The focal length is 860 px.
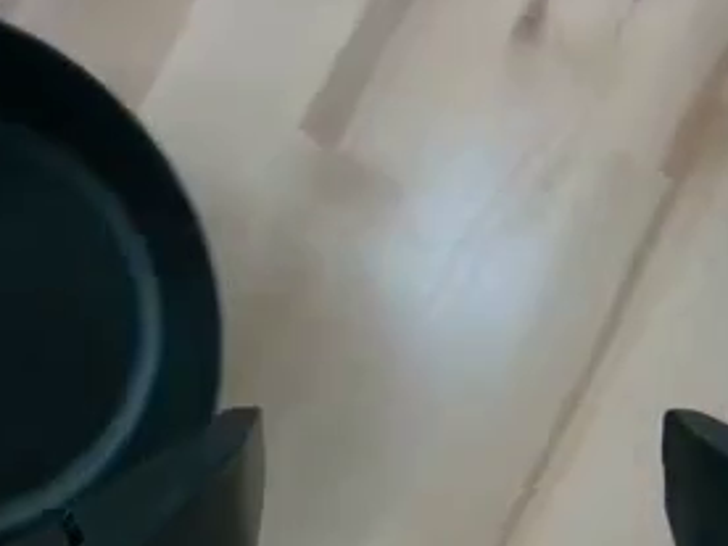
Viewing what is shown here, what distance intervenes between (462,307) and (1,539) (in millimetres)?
162

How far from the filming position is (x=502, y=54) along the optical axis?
11.56 inches

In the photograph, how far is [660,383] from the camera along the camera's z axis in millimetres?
300

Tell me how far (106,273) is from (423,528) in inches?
5.33

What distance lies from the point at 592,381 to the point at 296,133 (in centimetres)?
13.3

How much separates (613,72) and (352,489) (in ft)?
0.558

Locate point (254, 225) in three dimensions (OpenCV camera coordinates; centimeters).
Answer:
(-3.6, -1.5, 28.4)

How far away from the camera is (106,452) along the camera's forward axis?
268 mm

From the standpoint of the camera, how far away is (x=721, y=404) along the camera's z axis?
302 millimetres

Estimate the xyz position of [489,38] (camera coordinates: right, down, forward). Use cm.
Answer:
(4.3, -8.0, 29.3)

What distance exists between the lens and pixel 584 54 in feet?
0.975

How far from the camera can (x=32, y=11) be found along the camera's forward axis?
275 mm

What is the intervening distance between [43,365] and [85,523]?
211 mm

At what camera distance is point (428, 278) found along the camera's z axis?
291 mm

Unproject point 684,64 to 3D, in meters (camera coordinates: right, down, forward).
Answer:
(0.114, -0.074, 0.302)

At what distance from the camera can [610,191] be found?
0.979ft

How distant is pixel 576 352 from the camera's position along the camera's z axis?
0.297 m

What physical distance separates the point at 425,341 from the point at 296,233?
0.057 meters
